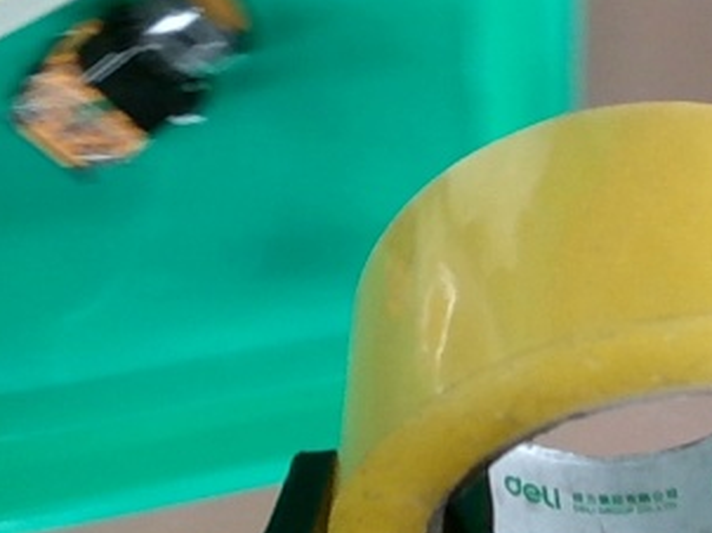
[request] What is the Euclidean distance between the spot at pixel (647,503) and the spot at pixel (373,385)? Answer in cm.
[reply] Roughly 8.5 cm
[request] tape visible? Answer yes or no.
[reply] Yes
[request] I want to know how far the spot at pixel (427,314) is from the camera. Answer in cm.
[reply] Roughly 13.5 cm
